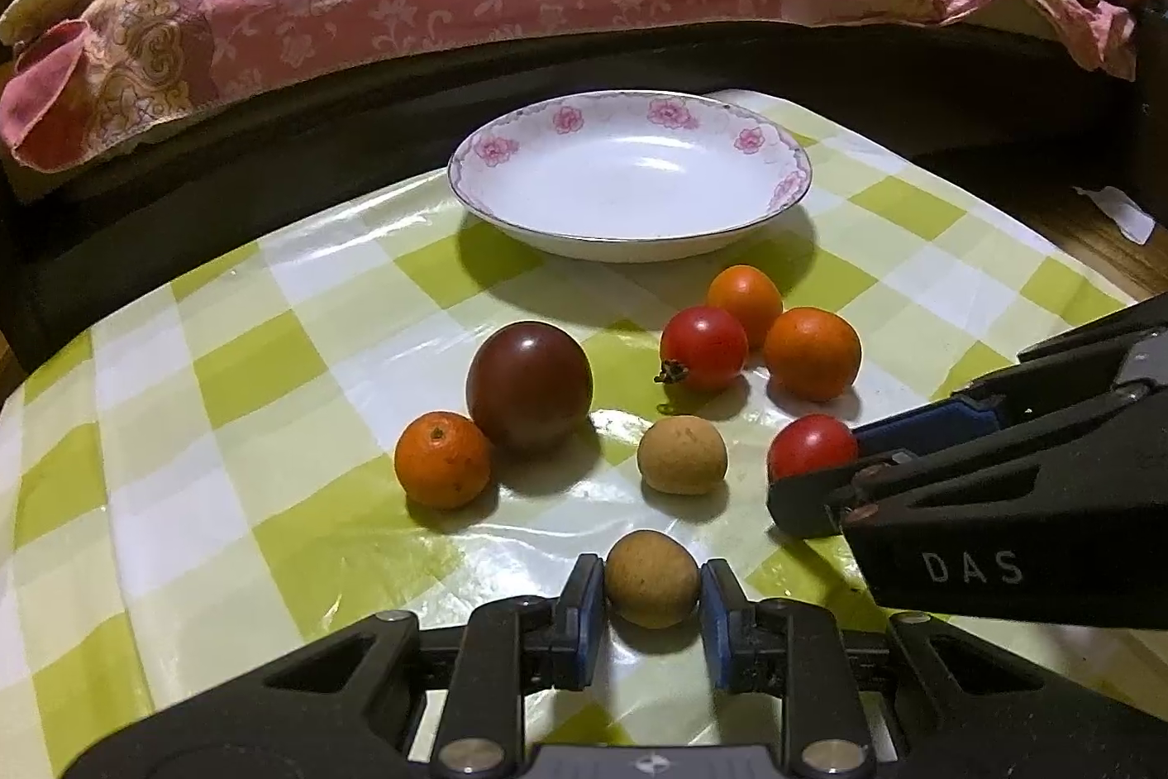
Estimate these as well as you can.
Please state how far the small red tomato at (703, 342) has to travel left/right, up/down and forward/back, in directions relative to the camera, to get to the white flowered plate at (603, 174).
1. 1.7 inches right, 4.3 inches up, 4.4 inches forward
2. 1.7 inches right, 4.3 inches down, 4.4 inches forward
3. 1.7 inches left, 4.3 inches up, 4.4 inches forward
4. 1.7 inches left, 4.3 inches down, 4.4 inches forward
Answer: 3.
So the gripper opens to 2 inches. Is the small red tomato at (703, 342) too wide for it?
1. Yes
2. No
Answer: 2.
